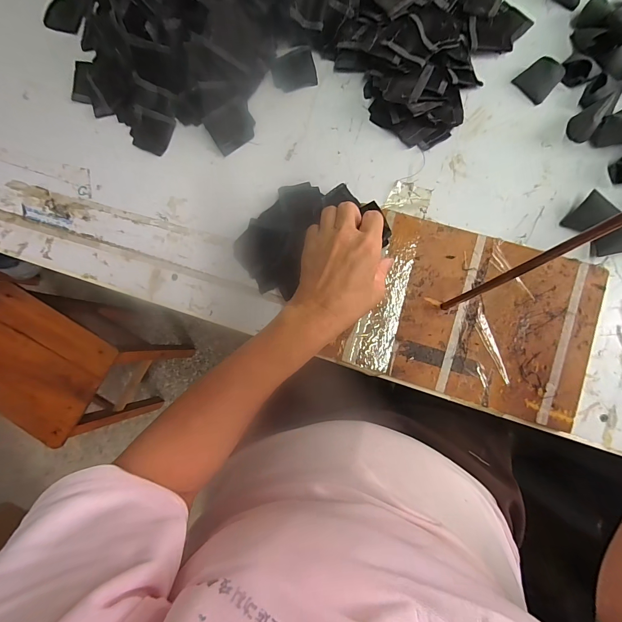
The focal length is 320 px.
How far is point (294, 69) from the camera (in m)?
0.394
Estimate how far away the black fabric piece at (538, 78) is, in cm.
36.6
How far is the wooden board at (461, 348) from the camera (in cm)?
34.8
